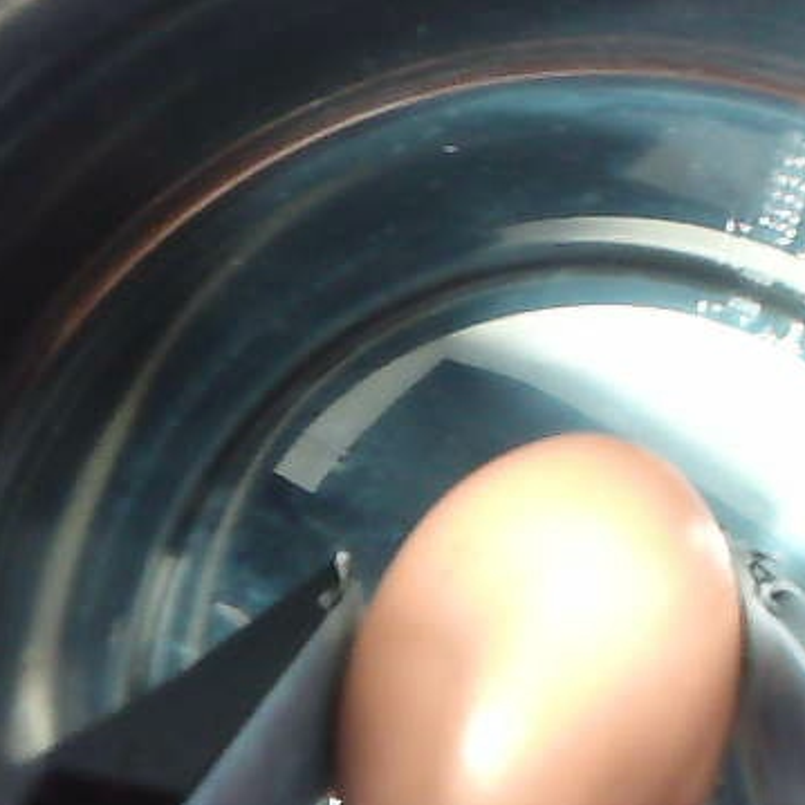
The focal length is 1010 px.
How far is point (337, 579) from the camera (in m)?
0.121
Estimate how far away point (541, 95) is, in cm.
14.3
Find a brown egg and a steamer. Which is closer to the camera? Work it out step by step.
Brown egg: at (543, 671), depth: about 9.7 cm
Steamer: at (480, 191), depth: about 15.6 cm
Comparison: 9.7 < 15.6
Answer: brown egg
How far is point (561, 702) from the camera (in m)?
0.095
